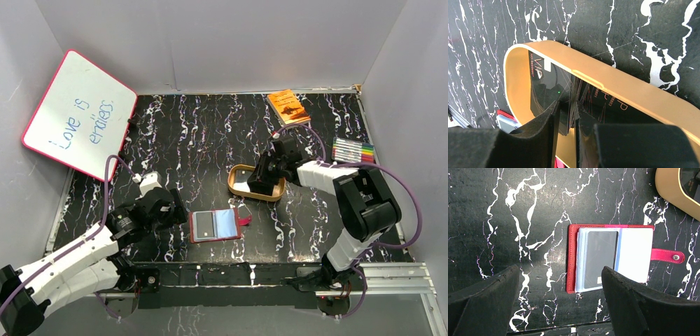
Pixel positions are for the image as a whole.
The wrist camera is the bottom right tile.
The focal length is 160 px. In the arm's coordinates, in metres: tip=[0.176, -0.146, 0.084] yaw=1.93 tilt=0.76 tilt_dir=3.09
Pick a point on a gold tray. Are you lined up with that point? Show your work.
Gold tray: pixel (672, 194)
Spot straight below the gripper: (542, 254)
Error right in the image ~ 0.191 m
Error up in the image ~ 0.084 m
Image right, in the arm's axes = (cos(yaw), sin(yaw)) = (cos(1.93), sin(1.93)) = (-0.352, 0.936)
Image up, in the arm's axes = (-sin(yaw), cos(yaw)) = (-0.936, -0.352)
Move = error right * image right + error up * image up = 0.191 * (-0.352, 0.936) + 0.084 * (-0.936, -0.352) = (-0.146, 0.149) m
Goal = tip + move = (0.176, -0.146) + (-0.146, 0.149) = (0.030, 0.003) m
Length of the move = sqrt((-0.146)**2 + 0.149**2) = 0.209 m
Lined up (within 0.02 m)? 0.209 >= 0.02, so no
